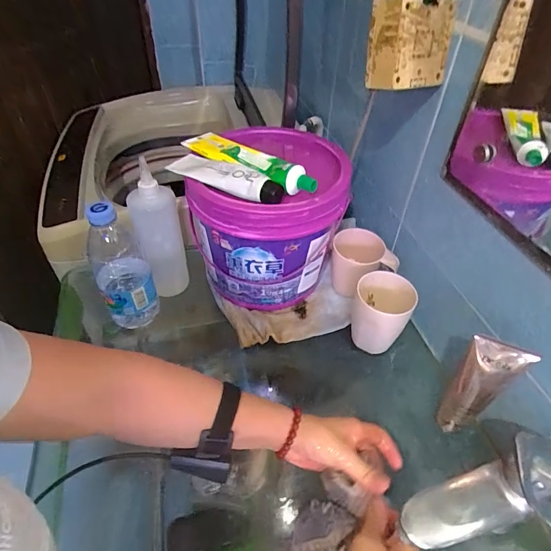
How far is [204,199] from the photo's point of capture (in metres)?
0.482

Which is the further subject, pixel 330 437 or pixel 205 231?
pixel 205 231

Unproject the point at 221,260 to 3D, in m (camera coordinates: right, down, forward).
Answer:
(-0.077, -0.022, 0.550)

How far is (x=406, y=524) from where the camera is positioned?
345 millimetres

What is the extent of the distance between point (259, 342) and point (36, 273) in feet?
2.341

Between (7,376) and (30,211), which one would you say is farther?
(30,211)

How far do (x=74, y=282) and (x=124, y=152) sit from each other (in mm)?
603

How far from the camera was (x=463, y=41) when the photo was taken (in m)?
0.427

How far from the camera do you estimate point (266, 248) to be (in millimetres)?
505

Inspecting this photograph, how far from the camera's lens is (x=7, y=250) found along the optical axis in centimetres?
93.8

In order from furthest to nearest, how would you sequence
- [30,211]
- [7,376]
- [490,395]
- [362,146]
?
[30,211], [362,146], [490,395], [7,376]

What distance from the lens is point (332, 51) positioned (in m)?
0.988

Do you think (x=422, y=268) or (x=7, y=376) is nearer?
(x=7, y=376)

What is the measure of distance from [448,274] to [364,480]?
0.280 metres

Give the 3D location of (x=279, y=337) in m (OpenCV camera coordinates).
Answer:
(0.005, 0.090, 0.564)

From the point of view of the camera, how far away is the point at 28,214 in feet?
3.109

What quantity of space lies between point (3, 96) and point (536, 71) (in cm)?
137.2

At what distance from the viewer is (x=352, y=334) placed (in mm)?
576

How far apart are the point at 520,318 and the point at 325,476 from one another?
0.283 metres

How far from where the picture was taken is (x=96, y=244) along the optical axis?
49.5 cm

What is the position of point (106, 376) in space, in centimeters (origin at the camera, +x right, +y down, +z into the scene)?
(-15.8, 9.4, 36.1)

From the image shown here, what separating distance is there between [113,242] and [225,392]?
0.807 ft

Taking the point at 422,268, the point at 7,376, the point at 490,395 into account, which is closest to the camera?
the point at 7,376
